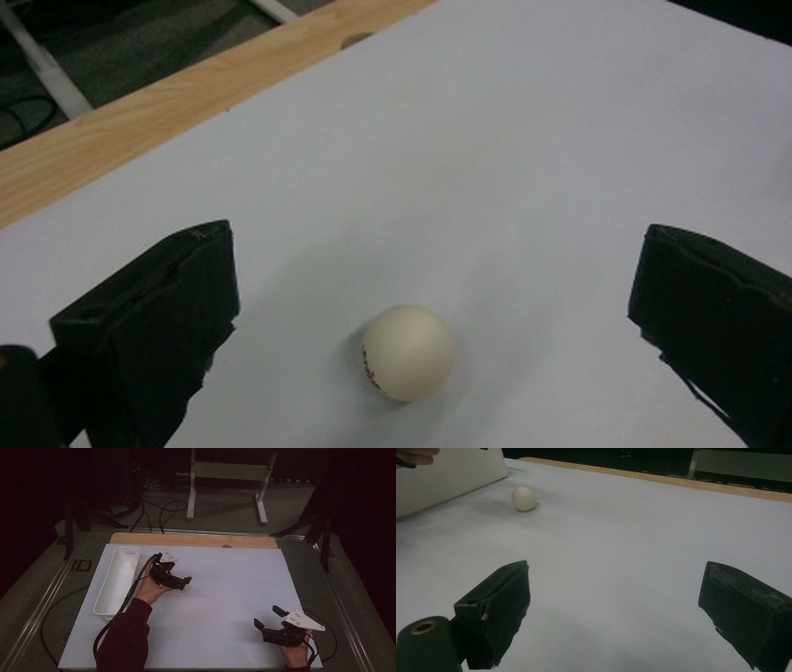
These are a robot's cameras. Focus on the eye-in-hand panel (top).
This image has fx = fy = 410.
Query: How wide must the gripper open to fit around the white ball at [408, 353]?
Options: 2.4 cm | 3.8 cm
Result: 3.8 cm
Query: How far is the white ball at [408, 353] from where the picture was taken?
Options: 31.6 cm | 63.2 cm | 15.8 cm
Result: 15.8 cm
